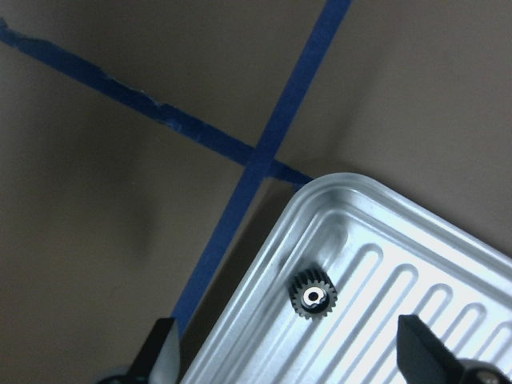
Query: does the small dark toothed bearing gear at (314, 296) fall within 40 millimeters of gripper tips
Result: yes
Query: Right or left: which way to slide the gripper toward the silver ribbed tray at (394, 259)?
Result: right
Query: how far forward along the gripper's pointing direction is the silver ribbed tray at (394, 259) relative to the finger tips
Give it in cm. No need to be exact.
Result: approximately 2 centimeters
